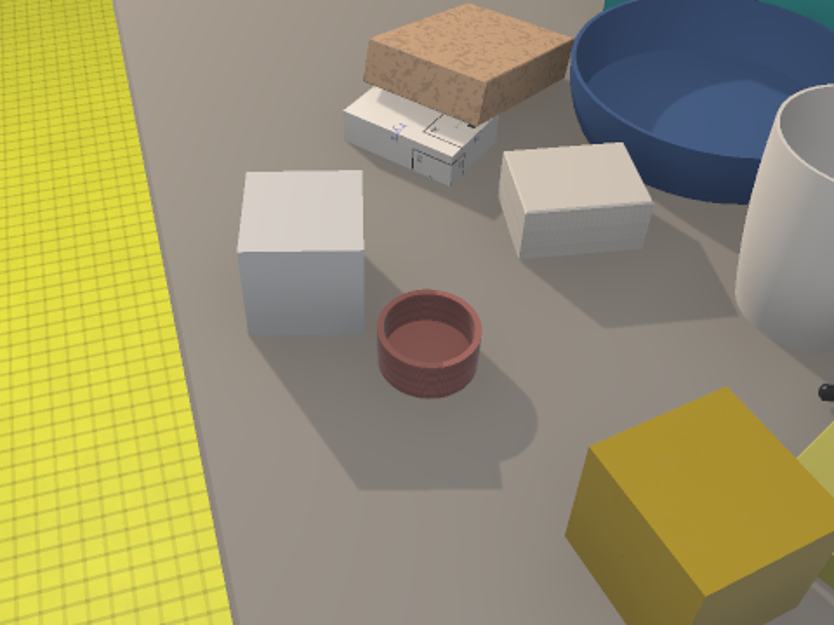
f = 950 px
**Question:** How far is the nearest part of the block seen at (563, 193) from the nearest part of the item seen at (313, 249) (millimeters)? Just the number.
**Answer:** 57

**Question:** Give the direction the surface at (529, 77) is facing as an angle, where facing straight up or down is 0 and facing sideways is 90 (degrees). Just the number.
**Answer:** 90

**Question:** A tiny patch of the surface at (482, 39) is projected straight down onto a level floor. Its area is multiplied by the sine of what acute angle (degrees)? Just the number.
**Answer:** 76

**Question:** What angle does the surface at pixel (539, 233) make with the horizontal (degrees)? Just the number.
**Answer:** 90

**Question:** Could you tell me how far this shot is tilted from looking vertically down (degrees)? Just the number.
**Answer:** 43

